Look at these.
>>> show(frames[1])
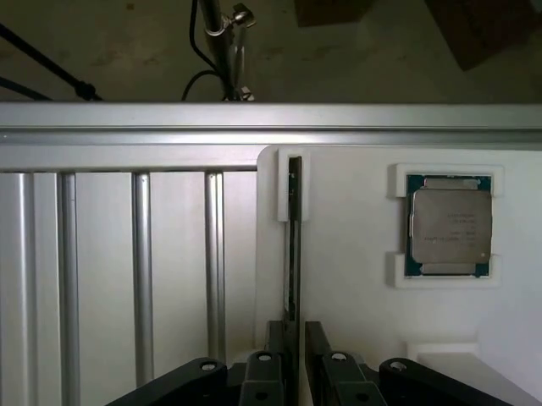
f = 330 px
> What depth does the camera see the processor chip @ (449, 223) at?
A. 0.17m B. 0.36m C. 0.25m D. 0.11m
A.
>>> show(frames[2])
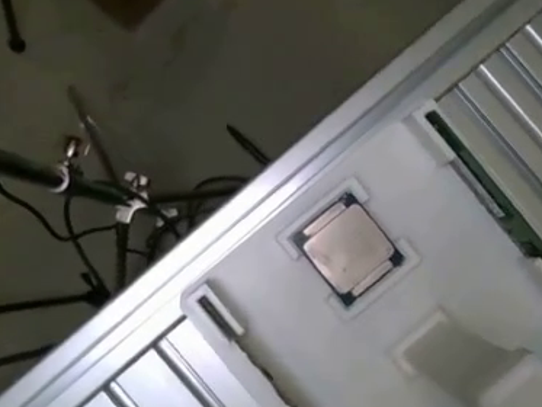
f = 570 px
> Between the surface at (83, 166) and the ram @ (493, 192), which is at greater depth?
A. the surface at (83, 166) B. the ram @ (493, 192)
A.
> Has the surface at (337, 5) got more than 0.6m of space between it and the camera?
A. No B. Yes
B.
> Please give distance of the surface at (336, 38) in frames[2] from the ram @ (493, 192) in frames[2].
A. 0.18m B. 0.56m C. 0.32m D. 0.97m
D.
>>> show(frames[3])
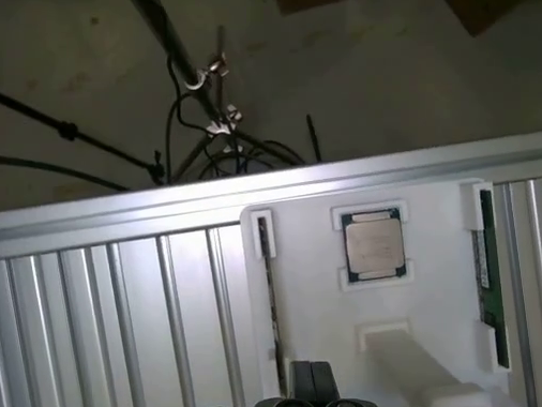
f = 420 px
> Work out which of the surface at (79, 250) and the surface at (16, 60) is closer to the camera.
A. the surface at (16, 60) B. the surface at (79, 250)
B.
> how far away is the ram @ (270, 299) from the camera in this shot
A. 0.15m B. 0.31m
B.
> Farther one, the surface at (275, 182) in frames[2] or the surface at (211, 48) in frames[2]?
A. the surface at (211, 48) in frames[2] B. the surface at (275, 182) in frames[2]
A.
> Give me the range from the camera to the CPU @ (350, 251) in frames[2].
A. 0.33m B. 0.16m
A.
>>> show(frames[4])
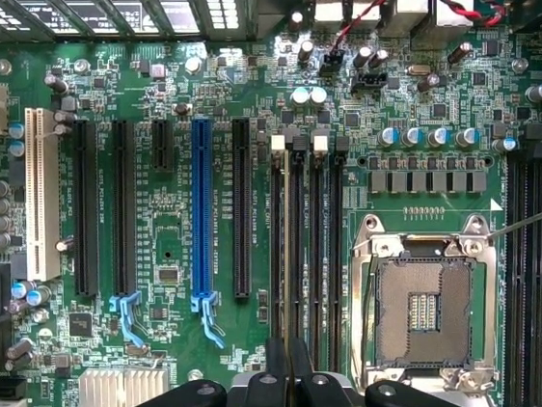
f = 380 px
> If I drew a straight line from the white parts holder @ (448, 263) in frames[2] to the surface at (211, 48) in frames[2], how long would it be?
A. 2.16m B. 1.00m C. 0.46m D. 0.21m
B.
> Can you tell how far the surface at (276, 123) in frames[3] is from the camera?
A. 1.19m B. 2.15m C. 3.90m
A.
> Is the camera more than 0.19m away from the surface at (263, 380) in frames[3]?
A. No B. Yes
B.
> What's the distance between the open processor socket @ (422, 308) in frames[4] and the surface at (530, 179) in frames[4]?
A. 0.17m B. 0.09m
B.
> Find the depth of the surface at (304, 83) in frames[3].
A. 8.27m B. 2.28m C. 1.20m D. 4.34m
C.
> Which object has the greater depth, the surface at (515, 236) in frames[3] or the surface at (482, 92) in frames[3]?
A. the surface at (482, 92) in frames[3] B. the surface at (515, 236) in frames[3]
A.
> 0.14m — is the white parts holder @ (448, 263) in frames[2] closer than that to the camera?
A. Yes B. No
B.
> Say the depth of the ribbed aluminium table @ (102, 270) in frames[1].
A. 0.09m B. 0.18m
B.
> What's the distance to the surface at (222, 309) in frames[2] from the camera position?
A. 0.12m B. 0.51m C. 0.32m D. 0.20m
C.
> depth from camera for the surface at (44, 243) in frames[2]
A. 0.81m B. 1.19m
B.
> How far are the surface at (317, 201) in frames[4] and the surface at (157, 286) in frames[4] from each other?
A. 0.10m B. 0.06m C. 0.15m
A.
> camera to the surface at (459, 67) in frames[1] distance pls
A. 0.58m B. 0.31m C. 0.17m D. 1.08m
D.
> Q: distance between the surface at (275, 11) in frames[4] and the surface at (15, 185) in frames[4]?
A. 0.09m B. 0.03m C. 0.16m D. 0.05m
C.
